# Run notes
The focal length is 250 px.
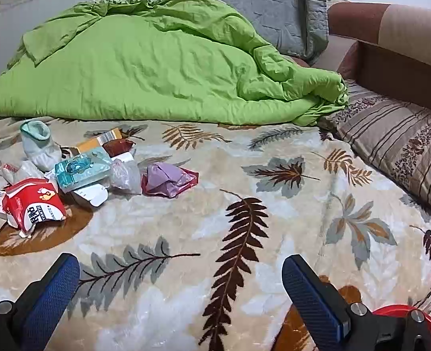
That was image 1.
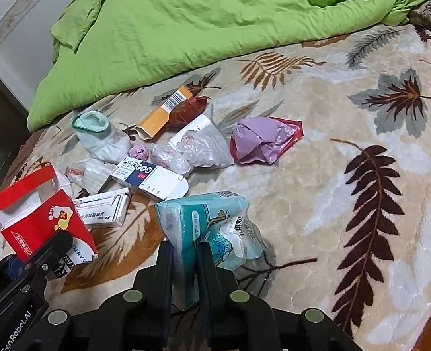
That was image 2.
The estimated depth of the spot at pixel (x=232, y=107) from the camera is 0.35 m.
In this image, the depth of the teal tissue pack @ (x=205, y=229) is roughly 0.12 m.
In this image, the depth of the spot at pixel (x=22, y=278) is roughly 0.11 m.
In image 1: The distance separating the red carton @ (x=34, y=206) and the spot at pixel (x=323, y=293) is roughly 0.31 m.
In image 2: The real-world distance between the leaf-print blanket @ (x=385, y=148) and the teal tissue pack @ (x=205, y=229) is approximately 0.21 m.
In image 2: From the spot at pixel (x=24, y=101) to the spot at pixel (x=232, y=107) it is 1.21 m.
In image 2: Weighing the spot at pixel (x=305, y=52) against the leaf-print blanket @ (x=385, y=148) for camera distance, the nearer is the leaf-print blanket @ (x=385, y=148).
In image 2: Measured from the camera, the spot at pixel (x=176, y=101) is 0.37 m away.
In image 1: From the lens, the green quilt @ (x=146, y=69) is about 0.65 m away.
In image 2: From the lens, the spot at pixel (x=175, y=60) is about 0.50 m away.
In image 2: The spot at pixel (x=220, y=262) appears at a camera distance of 0.13 m.
